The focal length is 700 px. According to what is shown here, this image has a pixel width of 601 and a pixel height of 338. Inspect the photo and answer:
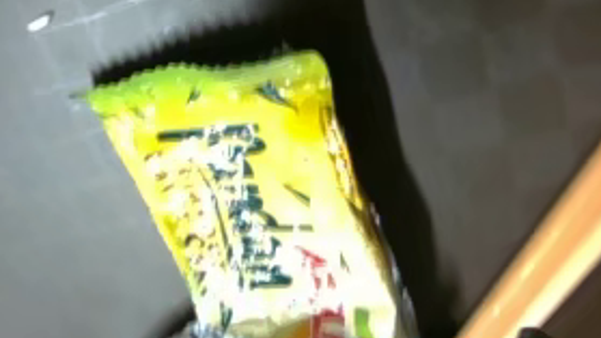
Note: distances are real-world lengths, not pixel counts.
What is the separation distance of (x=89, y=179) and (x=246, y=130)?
0.047 metres

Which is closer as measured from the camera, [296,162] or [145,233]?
[296,162]

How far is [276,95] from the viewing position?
13.9 centimetres

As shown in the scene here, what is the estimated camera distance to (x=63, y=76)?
0.503 ft

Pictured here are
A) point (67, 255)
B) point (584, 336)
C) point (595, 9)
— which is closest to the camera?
point (595, 9)

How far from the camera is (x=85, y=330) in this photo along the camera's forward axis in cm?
19.2

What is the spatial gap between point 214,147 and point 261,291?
3.8cm

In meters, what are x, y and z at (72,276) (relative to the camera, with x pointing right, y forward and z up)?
(-0.061, 0.183, -0.028)

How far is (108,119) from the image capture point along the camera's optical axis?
148 mm

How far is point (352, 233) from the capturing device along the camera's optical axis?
15.4 cm

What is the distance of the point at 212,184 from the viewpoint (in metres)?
0.152

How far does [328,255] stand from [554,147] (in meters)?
0.053

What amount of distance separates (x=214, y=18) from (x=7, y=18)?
47mm

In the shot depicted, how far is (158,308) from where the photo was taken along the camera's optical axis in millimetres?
185

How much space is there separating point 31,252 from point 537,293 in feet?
0.411

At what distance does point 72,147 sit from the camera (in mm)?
162

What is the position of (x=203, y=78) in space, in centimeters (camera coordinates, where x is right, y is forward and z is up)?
(-2.0, 14.3, 1.9)

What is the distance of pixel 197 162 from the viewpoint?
0.150m

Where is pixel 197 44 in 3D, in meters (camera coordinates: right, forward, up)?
(-0.022, 0.145, 0.026)

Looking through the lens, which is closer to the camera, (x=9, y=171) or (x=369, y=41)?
(x=369, y=41)

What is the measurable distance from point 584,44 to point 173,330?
0.402ft

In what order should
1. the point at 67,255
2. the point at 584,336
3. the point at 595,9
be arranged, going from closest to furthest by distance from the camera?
the point at 595,9 < the point at 584,336 < the point at 67,255

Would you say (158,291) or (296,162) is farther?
(158,291)
